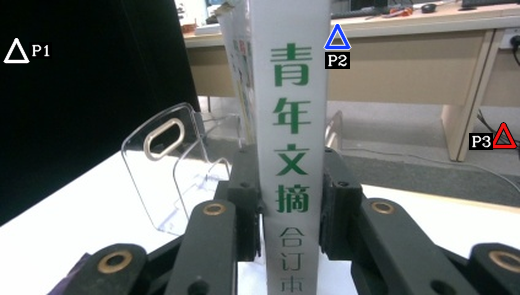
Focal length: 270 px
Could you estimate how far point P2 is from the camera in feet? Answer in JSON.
{"value_ft": 4.3}
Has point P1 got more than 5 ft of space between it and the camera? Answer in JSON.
{"value": false}
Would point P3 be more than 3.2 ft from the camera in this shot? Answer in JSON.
{"value": true}
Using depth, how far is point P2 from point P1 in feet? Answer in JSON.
{"value_ft": 4.6}
